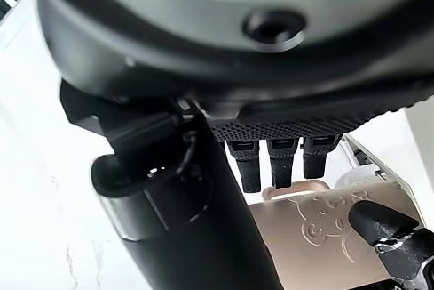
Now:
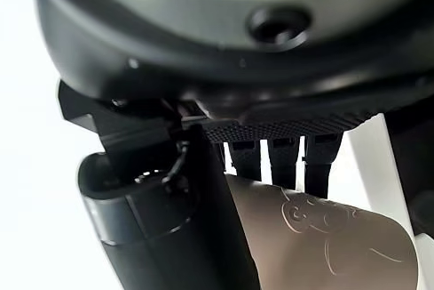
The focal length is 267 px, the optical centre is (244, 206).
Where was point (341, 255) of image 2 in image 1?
[389, 207]
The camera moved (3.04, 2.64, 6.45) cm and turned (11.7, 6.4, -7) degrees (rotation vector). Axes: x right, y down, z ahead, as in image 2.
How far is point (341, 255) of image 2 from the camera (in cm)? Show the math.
In image 1: (389, 207)
Lens distortion: small
Corrected for the turn = (389, 207) rotated by (-11.7, -6.4, 7) degrees = (351, 276)
Disparity in y = 276 - 255 = 21 px
Pixels from centre = 276 - 206 = 70 px
Depth = (focal length * move down - pixels from centre * move ahead) / disparity = (267 * 2.64 - 70 * 6.45) / 21 = (704.88 - 451.5) / 21 = 253.38 / 21 = 12.1 cm
